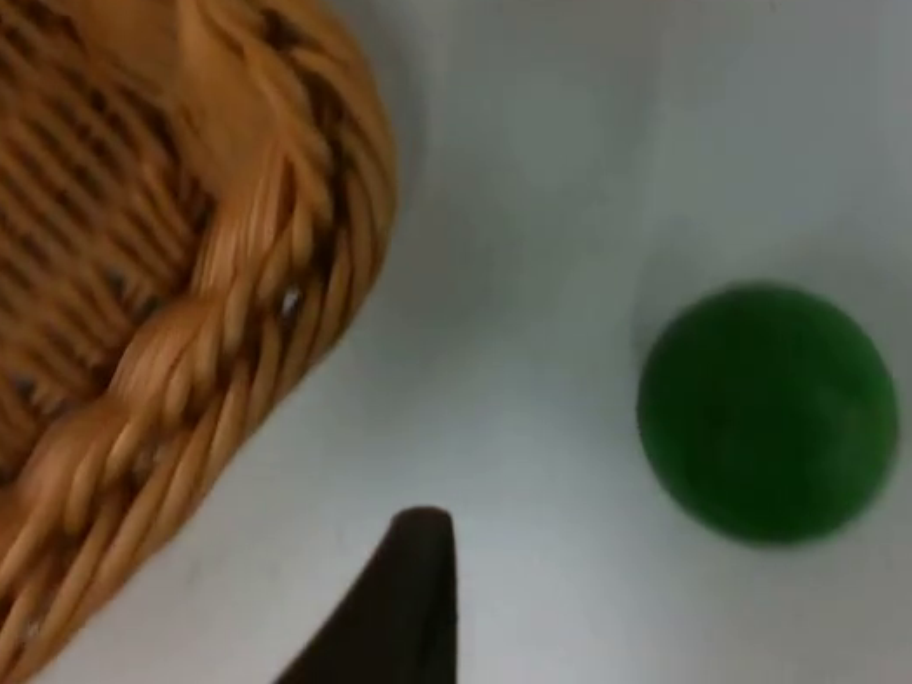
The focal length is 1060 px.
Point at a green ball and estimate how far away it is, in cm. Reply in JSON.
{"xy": [768, 404], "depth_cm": 16.9}
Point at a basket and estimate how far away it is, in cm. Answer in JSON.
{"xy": [173, 154], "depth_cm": 20.1}
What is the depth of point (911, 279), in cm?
20.4
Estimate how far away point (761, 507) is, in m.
0.17
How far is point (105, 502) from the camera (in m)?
0.15
